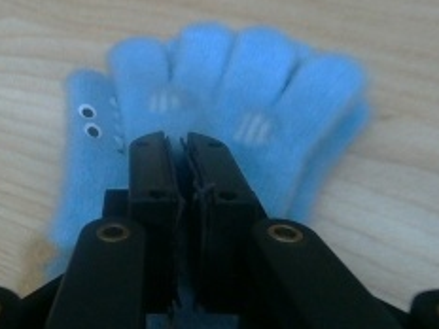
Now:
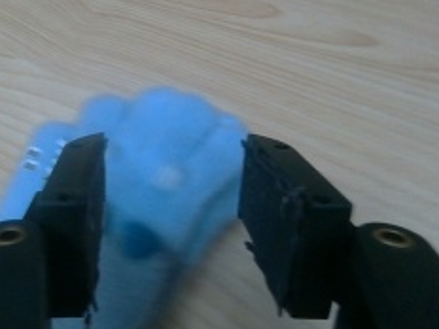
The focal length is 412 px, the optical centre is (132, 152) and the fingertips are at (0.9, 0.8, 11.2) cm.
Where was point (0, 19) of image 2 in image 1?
out of view
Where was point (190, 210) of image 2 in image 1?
[294, 161]
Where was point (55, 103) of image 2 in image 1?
[68, 63]
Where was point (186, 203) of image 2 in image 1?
[287, 153]
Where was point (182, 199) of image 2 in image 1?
[278, 150]
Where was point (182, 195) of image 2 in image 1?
[278, 146]
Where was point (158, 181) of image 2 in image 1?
[246, 135]
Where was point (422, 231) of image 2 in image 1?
out of view
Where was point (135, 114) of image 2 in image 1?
[186, 59]
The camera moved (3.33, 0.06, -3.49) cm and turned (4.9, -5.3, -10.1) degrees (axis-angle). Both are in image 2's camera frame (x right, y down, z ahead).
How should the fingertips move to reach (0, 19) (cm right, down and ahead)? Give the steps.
In image 1: out of view, so can't triangulate
Depth ≈ 23.9 cm
Right of the camera = (x − centre x) × depth / focal length = (0 − 132) × 23.9 / 412 = -7.7 cm
Down from the camera = (y − centre y) × depth / focal length = (19 − 152) × 23.9 / 412 = -7.7 cm
From the fingertips = (right, down, depth) − fingertips = (-7.7, -7.7, 23.9) − (0.9, 0.8, 11.2) = (-8.6, -8.5, 12.7) cm
Between the fingers? no
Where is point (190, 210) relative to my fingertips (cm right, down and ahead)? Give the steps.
In image 1: (294, 161)
Lens distortion: small
Corrected for the turn = (294, 161) rotated by (-4.9, 5.3, 10.1) degrees = (334, 231)
Parallax in x = 334 − 190 = 144 px
Pixels from centre = 334 − 132 = 202 px
Depth = (focal length × move right − pixels from centre × move ahead) / parallax = (412 × 3.33 − 202 × (-3.49)) / 144 = (1371.96 − (-704.98)) / 144 = 2076.94 / 144 = 14.4 cm
Right of the camera = (x − centre x) × depth / focal length = (190 − 132) × 14.4 / 412 = 2.0 cm
Down from the camera = (y − centre y) × depth / focal length = (210 − 152) × 14.4 / 412 = 2.0 cm
From the fingertips = (right, down, depth) − fingertips = (2.0, 2.0, 14.4) − (0.9, 0.8, 11.2) = (1.1, 1.2, 3.2) cm
Between the fingers? no
